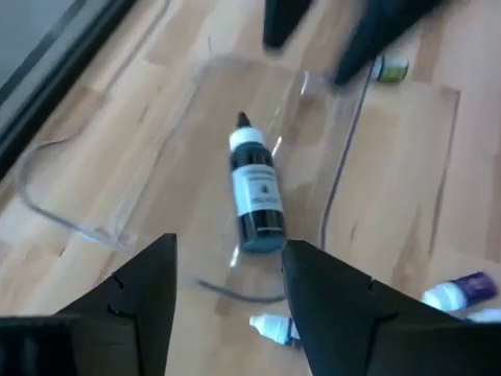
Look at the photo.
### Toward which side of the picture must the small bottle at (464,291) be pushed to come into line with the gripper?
left

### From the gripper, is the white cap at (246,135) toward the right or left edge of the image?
right

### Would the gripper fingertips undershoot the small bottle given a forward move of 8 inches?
no

